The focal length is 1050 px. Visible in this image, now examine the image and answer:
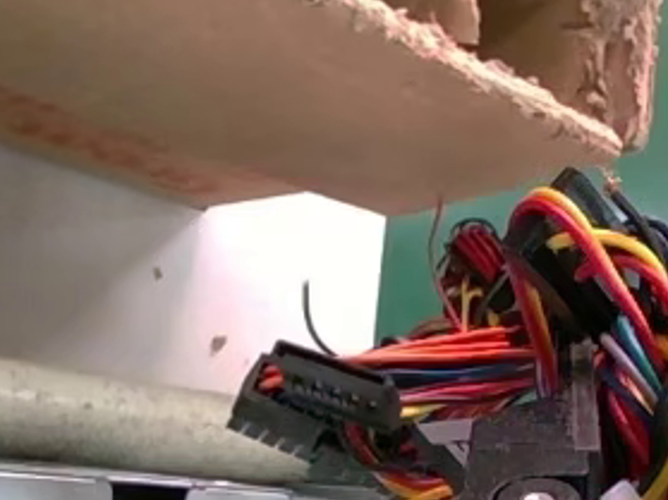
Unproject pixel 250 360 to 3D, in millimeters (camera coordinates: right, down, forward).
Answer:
(-42, 59, 570)

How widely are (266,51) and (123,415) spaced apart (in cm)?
11.8

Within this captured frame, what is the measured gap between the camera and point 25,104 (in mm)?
435

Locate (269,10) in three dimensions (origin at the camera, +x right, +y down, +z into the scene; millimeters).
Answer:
(-16, -67, 314)

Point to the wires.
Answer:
[594,288]

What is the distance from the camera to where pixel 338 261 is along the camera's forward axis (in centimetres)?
61.3

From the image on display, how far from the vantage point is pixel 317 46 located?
1.086 ft

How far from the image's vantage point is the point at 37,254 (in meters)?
0.51

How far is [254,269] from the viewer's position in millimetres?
579

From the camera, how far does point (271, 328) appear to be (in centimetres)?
58.1

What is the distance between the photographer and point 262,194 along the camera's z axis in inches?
19.77

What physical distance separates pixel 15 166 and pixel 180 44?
0.607 feet

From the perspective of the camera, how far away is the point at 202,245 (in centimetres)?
56.1
